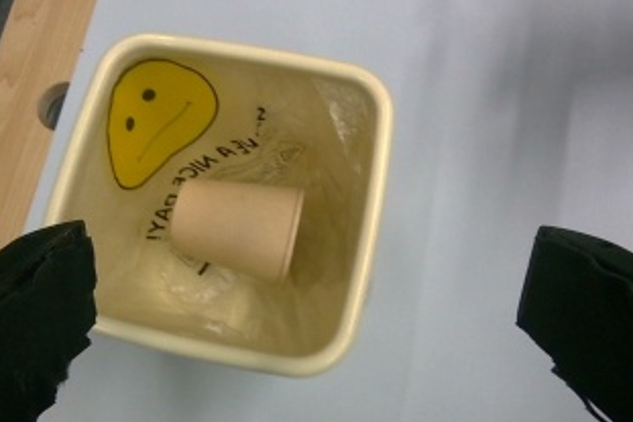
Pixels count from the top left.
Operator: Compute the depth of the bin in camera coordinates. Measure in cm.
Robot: 21.2 cm
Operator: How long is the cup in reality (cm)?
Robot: 8.4 cm
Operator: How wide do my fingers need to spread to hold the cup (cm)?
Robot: 5.5 cm
